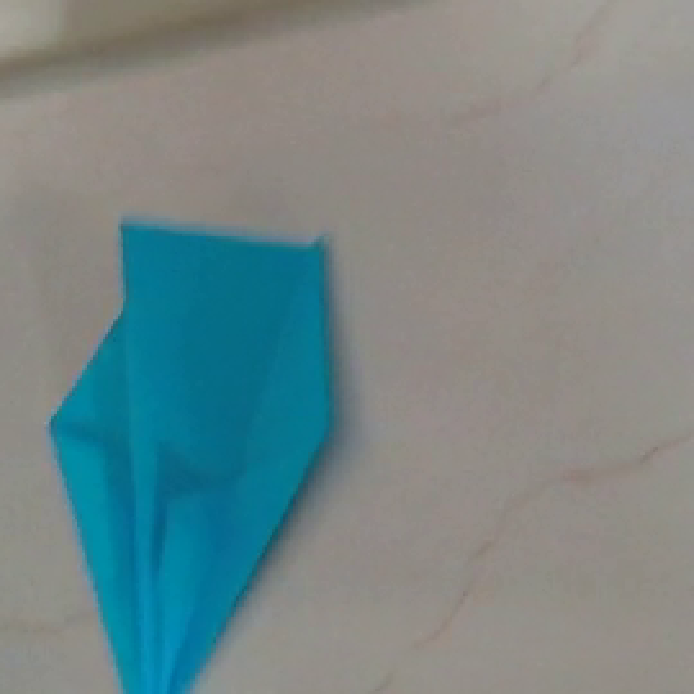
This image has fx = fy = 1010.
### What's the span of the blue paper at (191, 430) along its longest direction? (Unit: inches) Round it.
7

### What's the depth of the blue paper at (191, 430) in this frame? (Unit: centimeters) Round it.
38

